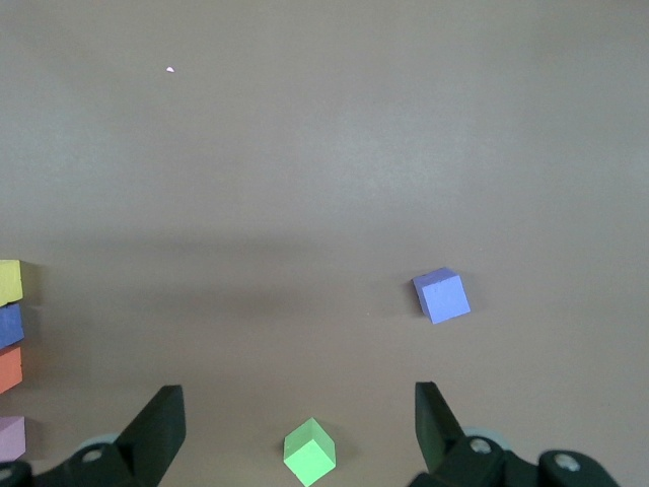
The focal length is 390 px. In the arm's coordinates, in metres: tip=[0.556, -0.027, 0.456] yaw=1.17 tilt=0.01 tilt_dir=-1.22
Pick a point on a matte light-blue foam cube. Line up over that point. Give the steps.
Matte light-blue foam cube: at (440, 289)
Going straight down, the gripper lands at: (318, 248)
Error right in the image ≈ 0.178 m
Error up in the image ≈ -0.056 m
Image right, in the arm's axes = (cos(yaw), sin(yaw)) = (cos(1.17), sin(1.17)) = (0.390, 0.921)
Image up, in the arm's axes = (-sin(yaw), cos(yaw)) = (-0.921, 0.390)
Move = error right · image right + error up · image up = 0.178 · (0.390, 0.921) + (-0.056) · (-0.921, 0.390) = (0.121, 0.142) m
Target = tip + move = (0.556, -0.027) + (0.121, 0.142) = (0.677, 0.115) m
Distance to move = √(0.121² + 0.142²) = 0.187 m
Already lined up (within 0.02 m)? 0.187 ≥ 0.02, so no
